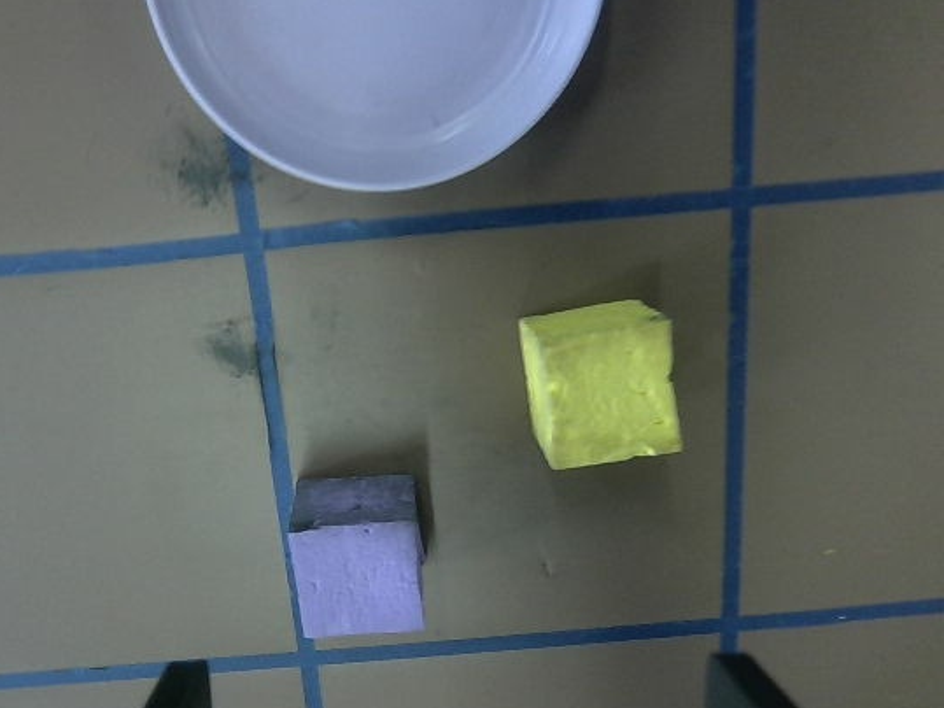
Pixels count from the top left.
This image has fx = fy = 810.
Is the block @ (x=599, y=358) more than 8.7 centimeters wide, edge to edge? Answer: Nope.
